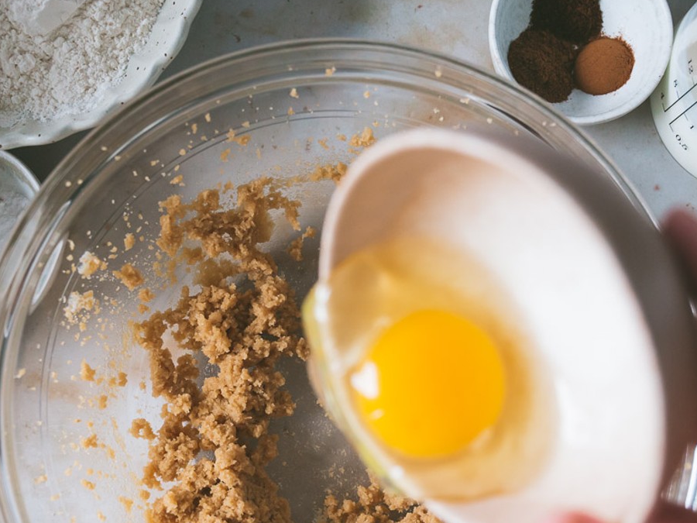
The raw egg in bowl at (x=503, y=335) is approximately 124 mm in width.
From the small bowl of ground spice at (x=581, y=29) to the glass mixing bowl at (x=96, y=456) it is 230 mm.
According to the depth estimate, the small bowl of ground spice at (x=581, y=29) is 388 mm from the camera.
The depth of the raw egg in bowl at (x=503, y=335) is 298 mm.
